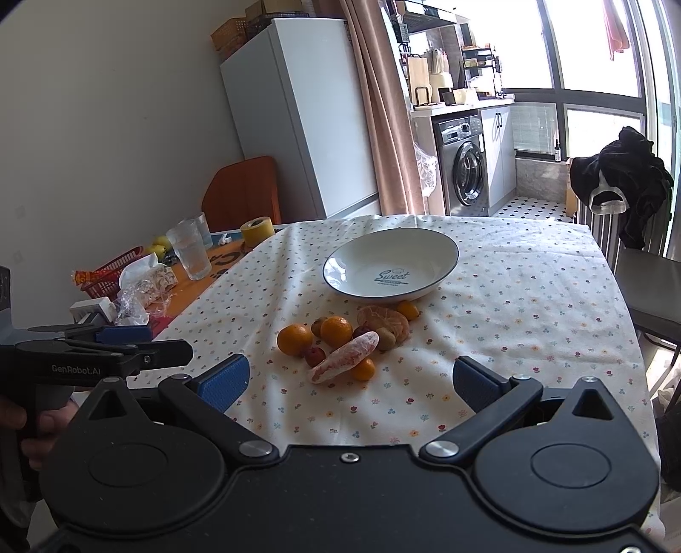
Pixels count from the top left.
> Poking the red basket at <105, 286> so it moves away from the image's vertical centre line: left or right side? Format: JSON
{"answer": "right"}
> If I push the red basket at <105, 286> from its right side, will it move toward the centre or away from the centre of the photo? Format: JSON
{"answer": "away from the centre"}
